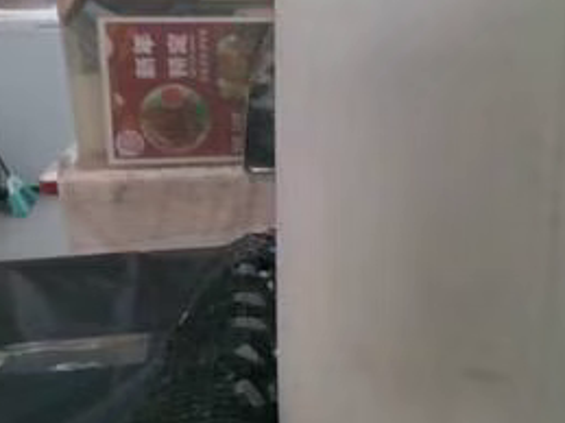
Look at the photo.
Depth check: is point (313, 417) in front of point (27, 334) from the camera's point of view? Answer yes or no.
Yes
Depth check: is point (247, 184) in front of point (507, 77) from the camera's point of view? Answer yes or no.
No
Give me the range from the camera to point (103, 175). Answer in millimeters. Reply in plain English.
Its depth is about 1179 mm.
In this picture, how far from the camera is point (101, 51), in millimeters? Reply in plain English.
Close to 1171 mm.
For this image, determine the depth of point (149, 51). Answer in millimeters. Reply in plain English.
Its depth is about 1171 mm.
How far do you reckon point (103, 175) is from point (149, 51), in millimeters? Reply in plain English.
Approximately 173 mm.
